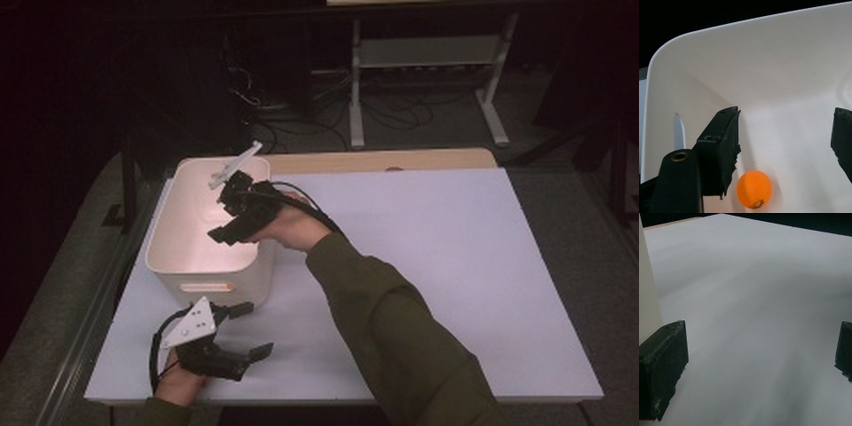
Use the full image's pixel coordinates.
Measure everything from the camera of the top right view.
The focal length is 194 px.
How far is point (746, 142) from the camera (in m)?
0.271
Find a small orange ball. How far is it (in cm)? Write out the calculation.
Position in the image: (754, 189)
Edges: (736, 190), (772, 190)
Apparent size = 772 - 736 = 36 px
Real size: about 4.2 cm
Distance from the camera = focal length * real size / apparent size = 194 * 4.2 / 36 = 22.6 cm
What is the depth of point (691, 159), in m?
0.065
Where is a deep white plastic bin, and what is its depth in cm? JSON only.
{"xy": [800, 57], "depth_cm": 23.4}
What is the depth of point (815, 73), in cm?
26.4
